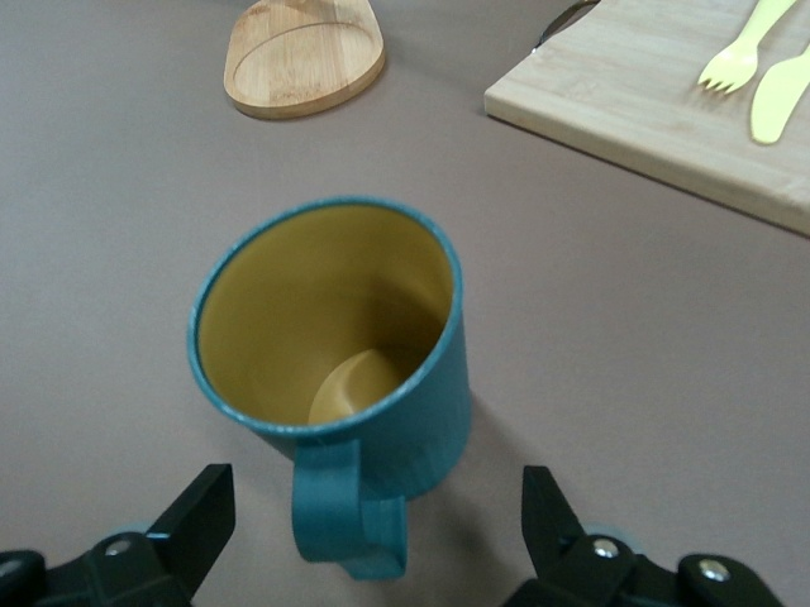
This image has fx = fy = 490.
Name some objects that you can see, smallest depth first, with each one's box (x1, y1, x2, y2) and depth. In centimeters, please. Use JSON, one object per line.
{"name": "blue mug", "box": [187, 197, 471, 579], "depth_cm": 21.4}
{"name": "yellow knife", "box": [751, 46, 810, 144], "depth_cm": 27.4}
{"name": "yellow fork", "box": [697, 0, 796, 94], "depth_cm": 28.9}
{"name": "wooden cutting board", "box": [485, 0, 810, 235], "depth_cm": 30.7}
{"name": "wooden cutting board", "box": [224, 0, 385, 119], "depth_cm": 41.3}

